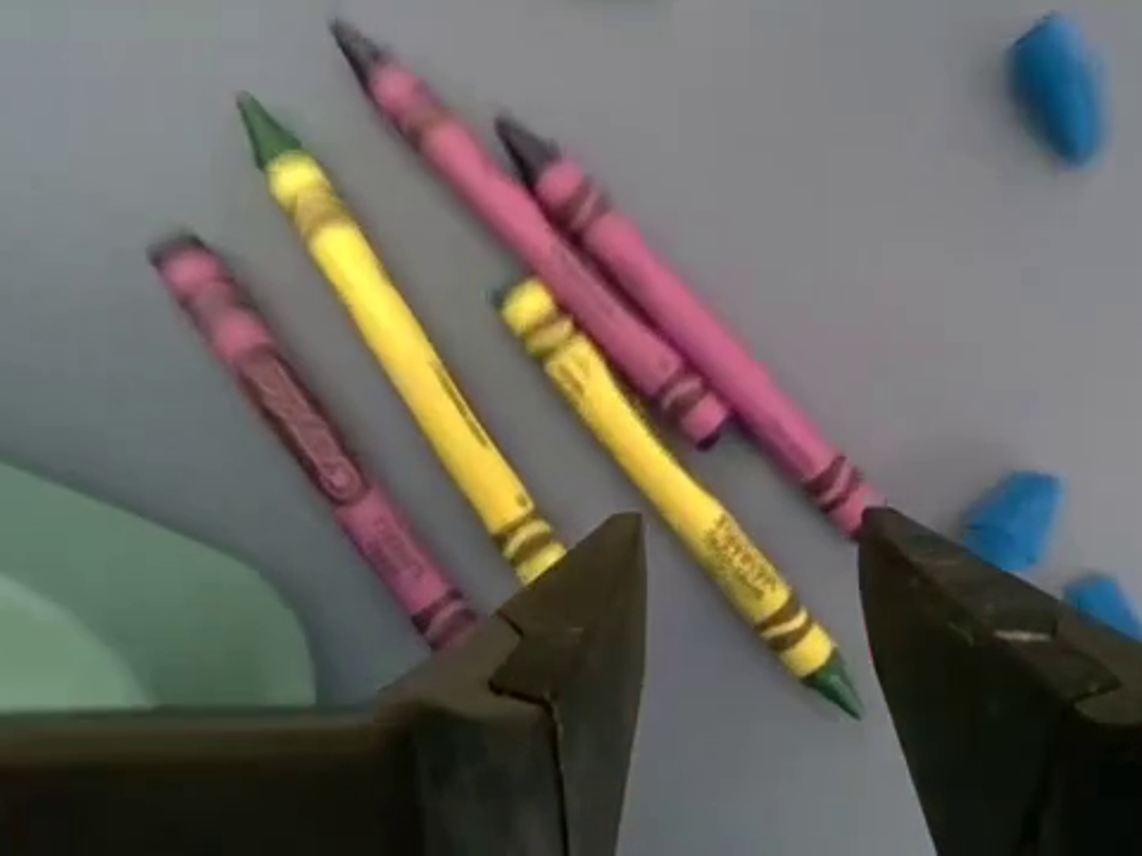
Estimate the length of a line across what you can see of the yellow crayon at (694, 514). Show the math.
Real span ≈ 9.1 cm
Edge pixels: (509, 289), (860, 715)
Span in the image = √((860 − 509)² + (715 − 289)²) = 552 px
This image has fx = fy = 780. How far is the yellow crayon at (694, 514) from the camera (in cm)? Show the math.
Depth = focal length × real span ÷ span in the image = 780 × 9.1 ÷ 552 = 12.9 cm
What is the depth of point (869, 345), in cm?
13.4
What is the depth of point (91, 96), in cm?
12.1
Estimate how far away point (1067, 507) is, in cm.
13.7
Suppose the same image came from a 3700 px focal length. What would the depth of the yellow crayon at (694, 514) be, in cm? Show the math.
Depth = focal length × real span ÷ span in the image = 3700 × 9.1 ÷ 552 = 61.0 cm
